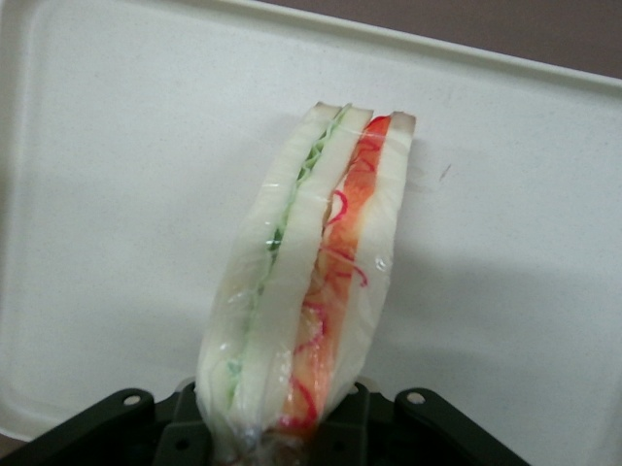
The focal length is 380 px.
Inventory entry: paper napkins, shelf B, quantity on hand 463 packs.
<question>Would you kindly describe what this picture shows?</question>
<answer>A plastic-wrapped sandwich with green and orange-red fillings is at the black gripper fingers, above a pale tray.</answer>
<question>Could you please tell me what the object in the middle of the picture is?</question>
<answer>It is a sandwich in clear plastic wrapping.</answer>
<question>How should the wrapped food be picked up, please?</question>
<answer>Gently, without squeezing it.</answer>
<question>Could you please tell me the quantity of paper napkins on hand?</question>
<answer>There are 463 packs of paper napkins on hand.</answer>
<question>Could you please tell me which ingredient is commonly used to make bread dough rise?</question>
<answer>Yeast.</answer>
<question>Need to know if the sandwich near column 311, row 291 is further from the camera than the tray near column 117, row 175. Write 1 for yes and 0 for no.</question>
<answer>0</answer>
